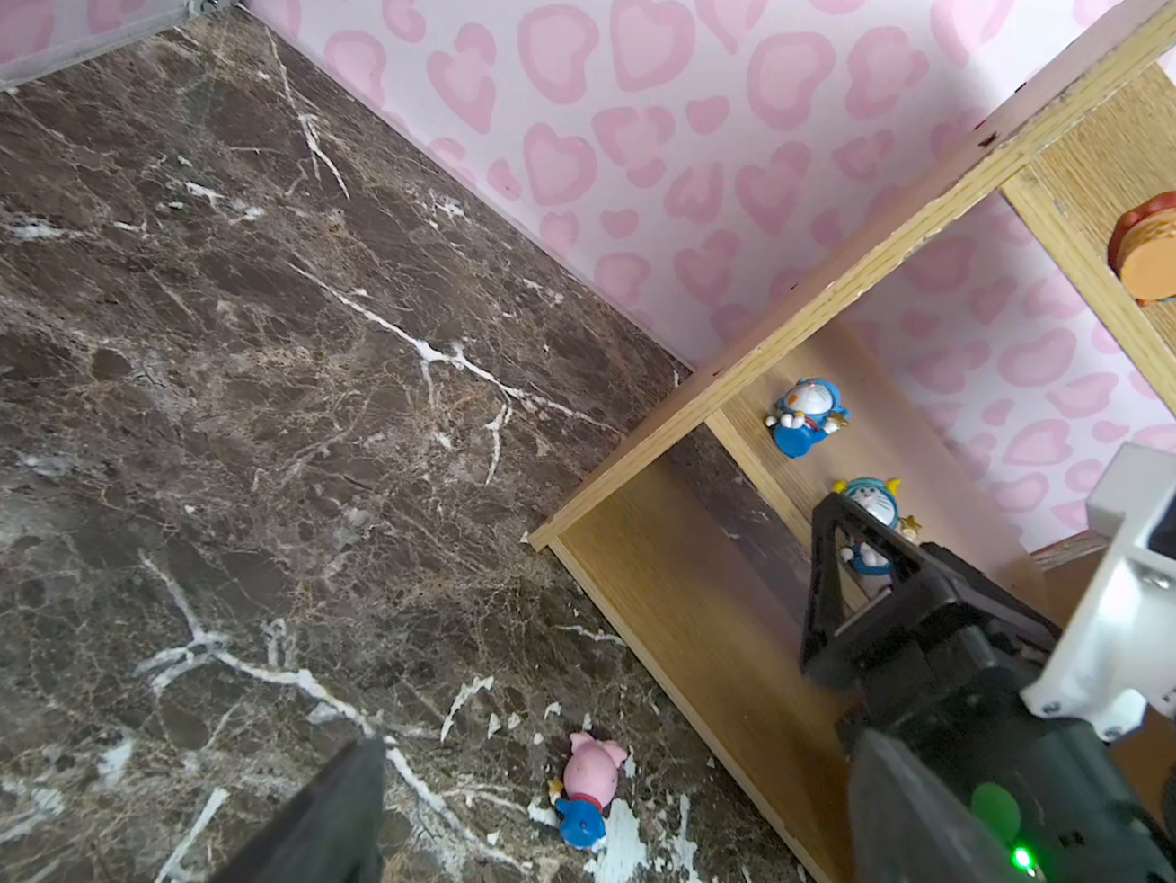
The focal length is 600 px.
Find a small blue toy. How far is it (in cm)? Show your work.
Pixel: (807, 416)
Edge pixels: (773, 438), (838, 391)
Size in pixels = sqrt((838 - 773)**2 + (438 - 391)**2) = 80 px
Real size ~ 4.5 cm
Distance = focal length * real size / size in pixels = 600 * 4.5 / 80 = 33.8 cm
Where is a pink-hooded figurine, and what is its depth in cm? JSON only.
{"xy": [591, 772], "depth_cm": 32.9}
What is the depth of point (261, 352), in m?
0.353
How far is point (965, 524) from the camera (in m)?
0.444
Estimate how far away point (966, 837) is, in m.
0.071
